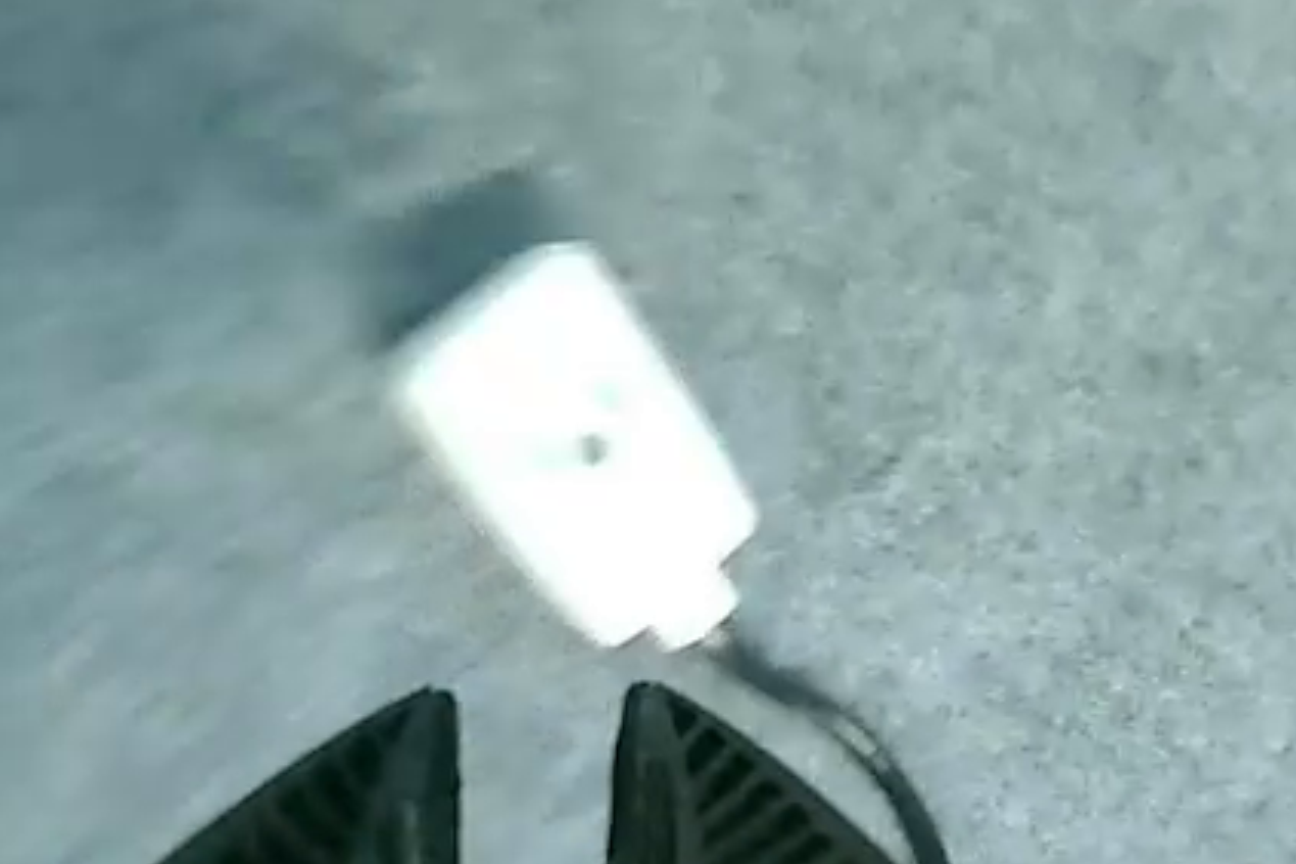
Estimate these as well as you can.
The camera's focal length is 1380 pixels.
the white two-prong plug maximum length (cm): 6.6
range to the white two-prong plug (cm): 21.2
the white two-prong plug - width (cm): 3.8
